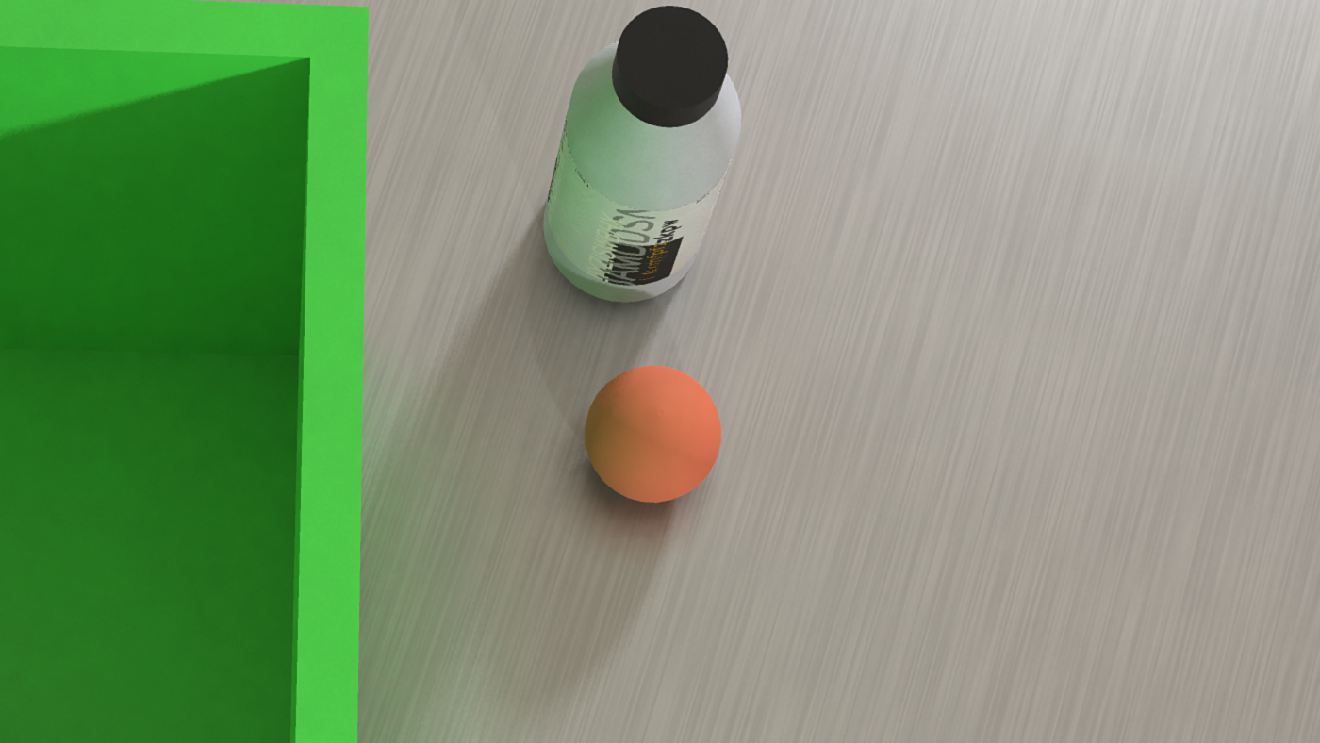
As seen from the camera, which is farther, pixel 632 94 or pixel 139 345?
pixel 139 345

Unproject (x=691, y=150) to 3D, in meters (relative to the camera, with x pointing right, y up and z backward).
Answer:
(0.009, 0.060, -0.895)

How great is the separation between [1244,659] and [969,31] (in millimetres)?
214

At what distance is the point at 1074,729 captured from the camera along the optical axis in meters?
0.962

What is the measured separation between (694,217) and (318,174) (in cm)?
20.0

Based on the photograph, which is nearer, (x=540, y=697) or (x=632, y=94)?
(x=632, y=94)

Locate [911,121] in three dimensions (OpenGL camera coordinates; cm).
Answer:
(7.8, 7.8, -101.8)

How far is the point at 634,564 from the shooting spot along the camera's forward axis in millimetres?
962

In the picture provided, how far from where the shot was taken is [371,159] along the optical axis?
39.09 inches

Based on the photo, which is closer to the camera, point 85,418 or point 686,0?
point 85,418

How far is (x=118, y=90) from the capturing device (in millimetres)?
780

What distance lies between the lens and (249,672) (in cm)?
93.6

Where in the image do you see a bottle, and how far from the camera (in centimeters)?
(643,156), 89.4 centimeters

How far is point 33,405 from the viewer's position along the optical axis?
0.953 metres

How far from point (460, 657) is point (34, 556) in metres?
0.125

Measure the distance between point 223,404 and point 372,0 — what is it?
13.9 centimetres

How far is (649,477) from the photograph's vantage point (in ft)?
3.080

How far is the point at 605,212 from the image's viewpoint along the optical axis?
3.036 ft
